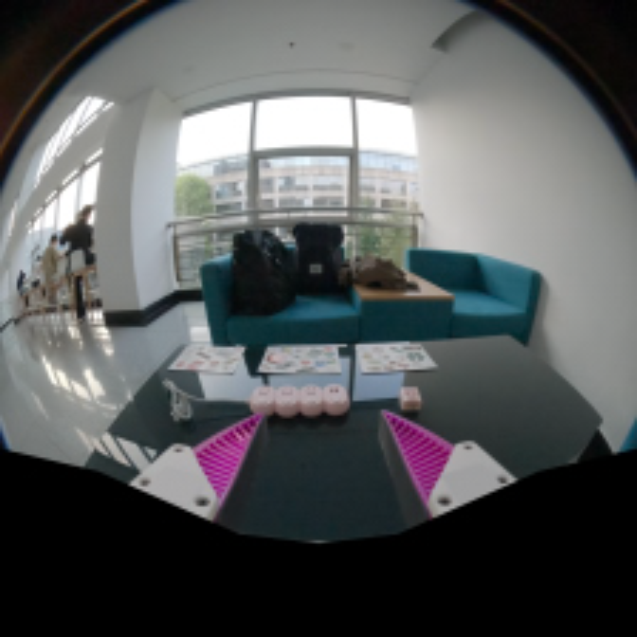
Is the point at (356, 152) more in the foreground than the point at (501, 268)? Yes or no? no
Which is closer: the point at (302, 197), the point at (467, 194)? the point at (467, 194)
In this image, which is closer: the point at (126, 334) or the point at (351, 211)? the point at (126, 334)
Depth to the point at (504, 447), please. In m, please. 0.31 m
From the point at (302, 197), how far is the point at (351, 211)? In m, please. 0.64 m
